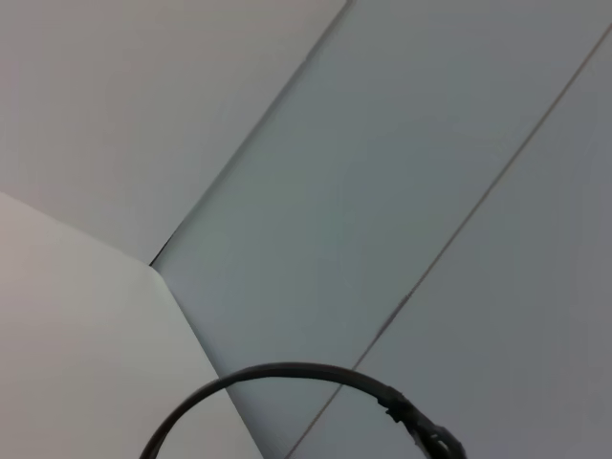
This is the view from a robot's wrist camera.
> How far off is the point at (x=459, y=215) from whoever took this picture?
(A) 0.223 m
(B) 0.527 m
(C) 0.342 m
B
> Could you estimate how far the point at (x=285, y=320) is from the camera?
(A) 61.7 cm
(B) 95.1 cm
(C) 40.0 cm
A
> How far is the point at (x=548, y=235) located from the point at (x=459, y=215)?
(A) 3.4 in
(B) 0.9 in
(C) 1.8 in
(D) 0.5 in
A
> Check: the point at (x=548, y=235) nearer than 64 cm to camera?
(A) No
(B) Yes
B
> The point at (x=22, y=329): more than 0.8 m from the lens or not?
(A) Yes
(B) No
B
